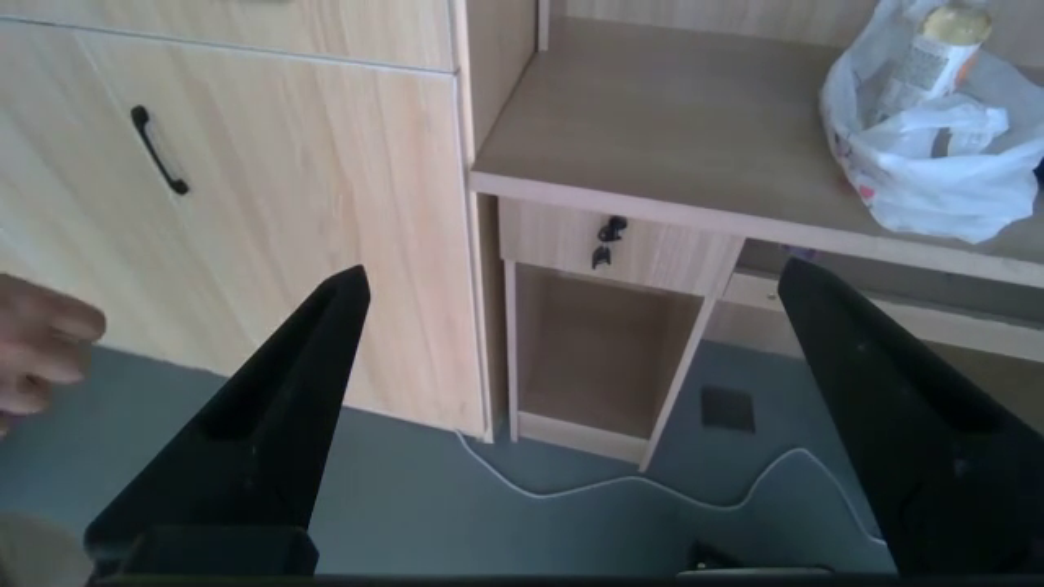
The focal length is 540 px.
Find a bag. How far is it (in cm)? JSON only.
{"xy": [958, 194], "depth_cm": 50.4}
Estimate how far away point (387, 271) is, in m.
0.738
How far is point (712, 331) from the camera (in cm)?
121.0
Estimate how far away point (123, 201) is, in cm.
76.6
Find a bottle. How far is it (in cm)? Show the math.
Pixel: (955, 30)
Edge pixels: (907, 50), (959, 80)
Size in pixels = sqrt((959 - 907)^2 + (80 - 50)^2) = 60 px
Actual size: about 6.2 cm
Depth = focal length * actual size / size in pixels = 540 * 6.2 / 60 = 55.8 cm
